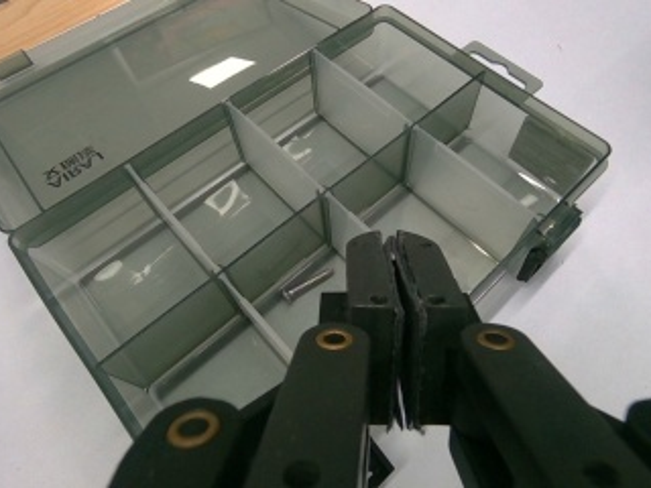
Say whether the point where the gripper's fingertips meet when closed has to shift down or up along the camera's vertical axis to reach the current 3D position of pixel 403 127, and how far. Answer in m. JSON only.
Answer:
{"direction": "up", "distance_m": 0.056}

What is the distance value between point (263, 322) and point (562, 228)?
0.114 m

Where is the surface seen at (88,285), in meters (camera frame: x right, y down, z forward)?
(-0.103, 0.018, 0.196)

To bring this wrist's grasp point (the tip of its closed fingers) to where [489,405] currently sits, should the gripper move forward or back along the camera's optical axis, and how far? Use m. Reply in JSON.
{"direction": "back", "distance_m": 0.054}

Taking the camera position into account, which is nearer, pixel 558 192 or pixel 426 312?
pixel 426 312

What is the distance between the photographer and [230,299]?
168 mm

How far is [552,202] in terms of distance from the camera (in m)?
0.202

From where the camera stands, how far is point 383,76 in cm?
24.7

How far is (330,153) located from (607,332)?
14.7cm

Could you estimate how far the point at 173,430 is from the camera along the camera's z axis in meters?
0.056

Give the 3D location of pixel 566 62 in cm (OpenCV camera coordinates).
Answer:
(14.0, -10.6, 24.9)

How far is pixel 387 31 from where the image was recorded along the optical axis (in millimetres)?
220

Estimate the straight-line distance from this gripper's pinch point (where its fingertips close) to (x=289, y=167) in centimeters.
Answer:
7.9

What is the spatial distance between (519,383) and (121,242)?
0.620 feet

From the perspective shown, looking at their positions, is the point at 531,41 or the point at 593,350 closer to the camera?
the point at 593,350

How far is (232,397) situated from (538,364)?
5.20 inches

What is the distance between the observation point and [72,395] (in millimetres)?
175

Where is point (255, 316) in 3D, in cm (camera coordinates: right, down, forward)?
(-2.3, 2.4, 14.6)

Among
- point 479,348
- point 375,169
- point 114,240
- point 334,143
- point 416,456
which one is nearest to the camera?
point 479,348

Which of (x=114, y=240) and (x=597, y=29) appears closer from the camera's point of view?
(x=114, y=240)

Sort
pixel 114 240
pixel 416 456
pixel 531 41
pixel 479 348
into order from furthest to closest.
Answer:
1. pixel 531 41
2. pixel 114 240
3. pixel 416 456
4. pixel 479 348

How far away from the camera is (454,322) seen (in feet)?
0.245

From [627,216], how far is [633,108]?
0.073 m

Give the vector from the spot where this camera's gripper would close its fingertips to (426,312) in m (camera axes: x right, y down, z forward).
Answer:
(0.003, 0.004, -0.039)

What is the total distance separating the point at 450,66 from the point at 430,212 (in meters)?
0.069

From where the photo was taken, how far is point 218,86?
24.8cm

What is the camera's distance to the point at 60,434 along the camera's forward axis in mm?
168
